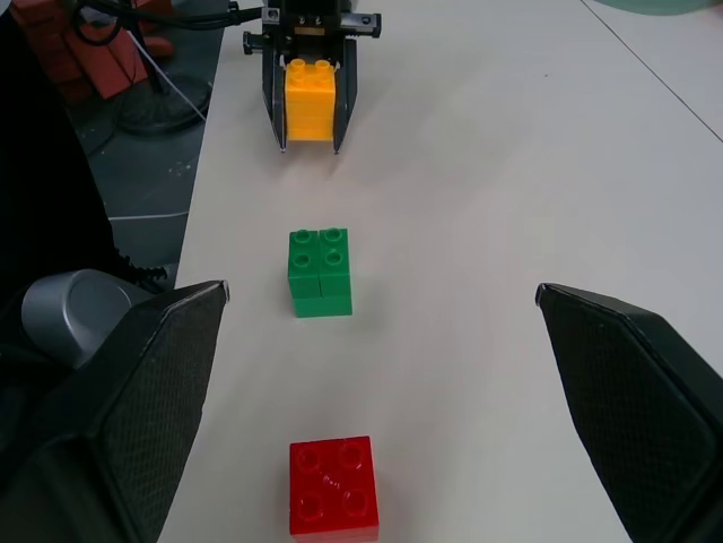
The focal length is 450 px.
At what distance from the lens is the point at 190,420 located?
7.9cm

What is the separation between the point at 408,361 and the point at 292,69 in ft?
0.62

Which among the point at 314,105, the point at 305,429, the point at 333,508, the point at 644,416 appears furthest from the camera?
the point at 314,105

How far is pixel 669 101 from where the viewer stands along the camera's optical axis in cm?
35.4

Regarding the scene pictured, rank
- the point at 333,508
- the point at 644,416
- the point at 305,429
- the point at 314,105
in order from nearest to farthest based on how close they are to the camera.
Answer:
the point at 644,416 < the point at 333,508 < the point at 305,429 < the point at 314,105

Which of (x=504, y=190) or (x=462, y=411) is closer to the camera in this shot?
(x=462, y=411)

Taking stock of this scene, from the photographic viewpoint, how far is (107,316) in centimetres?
38.4

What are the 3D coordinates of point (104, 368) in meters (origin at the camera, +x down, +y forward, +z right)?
(0.013, 0.061, -0.035)

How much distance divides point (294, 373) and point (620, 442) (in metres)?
0.17

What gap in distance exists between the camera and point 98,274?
0.39 m

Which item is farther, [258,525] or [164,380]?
[258,525]

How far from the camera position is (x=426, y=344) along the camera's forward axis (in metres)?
0.23

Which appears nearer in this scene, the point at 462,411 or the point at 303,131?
the point at 462,411

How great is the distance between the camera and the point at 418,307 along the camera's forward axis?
242mm

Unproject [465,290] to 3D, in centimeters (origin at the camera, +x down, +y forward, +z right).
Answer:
(1.0, 24.7, 6.1)

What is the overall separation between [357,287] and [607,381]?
0.18 m

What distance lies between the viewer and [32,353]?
34.5 cm

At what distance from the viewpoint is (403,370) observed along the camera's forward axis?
220mm

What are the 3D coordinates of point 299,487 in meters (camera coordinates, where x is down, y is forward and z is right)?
(0.076, 0.156, -0.020)

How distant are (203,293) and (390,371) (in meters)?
0.15

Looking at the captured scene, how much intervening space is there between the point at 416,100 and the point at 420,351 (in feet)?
0.75

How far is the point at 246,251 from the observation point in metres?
0.27

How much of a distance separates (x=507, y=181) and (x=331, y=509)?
0.768ft
